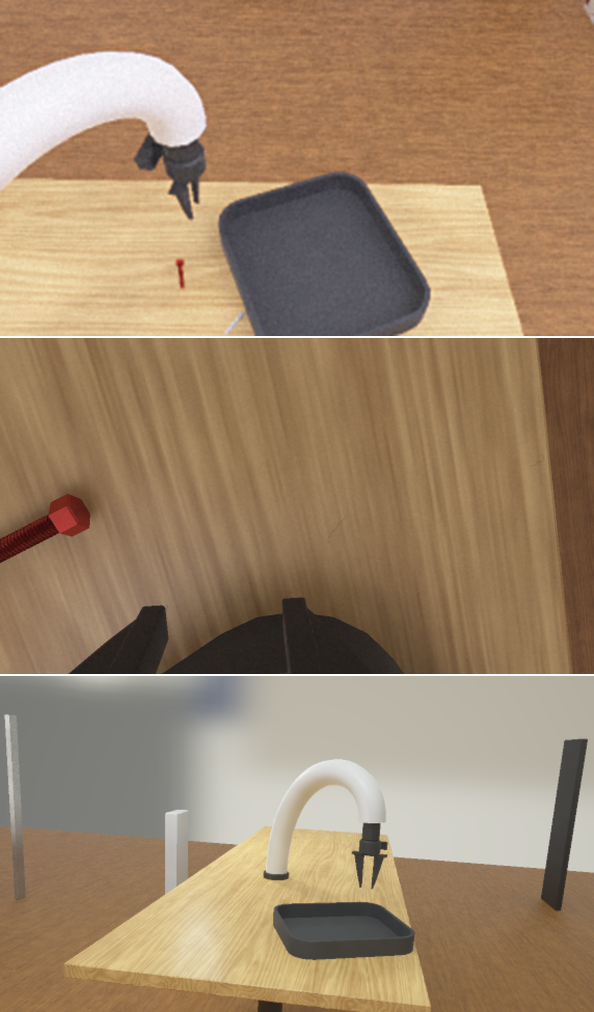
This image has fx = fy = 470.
Of the spot at x=568, y=490 and the spot at x=355, y=425, the camera is closer to the spot at x=355, y=425.
Of the bolt near x=58, y=520 and the spot at x=549, y=554, the camera is closer to the bolt near x=58, y=520.
By my estimate, the spot at x=228, y=626 is 18.5 cm from the camera.
Measured in 3D, the distance from the bolt near x=58, y=520 to the spot at x=475, y=563 is 15.6 cm.
